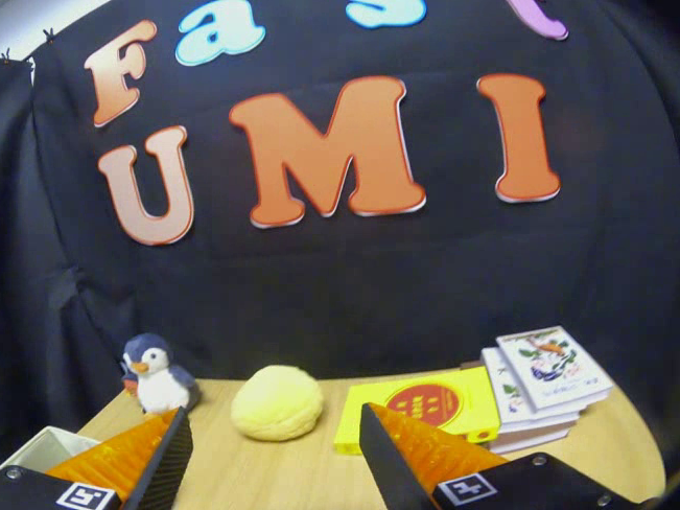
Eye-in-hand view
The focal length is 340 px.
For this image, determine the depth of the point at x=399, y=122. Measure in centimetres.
Roughly 62.6 cm.
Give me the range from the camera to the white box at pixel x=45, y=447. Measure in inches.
Roughly 11.3 in.
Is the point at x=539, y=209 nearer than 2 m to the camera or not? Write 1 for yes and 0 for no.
1
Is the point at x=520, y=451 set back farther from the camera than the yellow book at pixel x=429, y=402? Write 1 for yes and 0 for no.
0
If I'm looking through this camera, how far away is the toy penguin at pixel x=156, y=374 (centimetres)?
Roughly 57.7 cm.
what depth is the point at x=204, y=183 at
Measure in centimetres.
Roughly 73.3 cm.
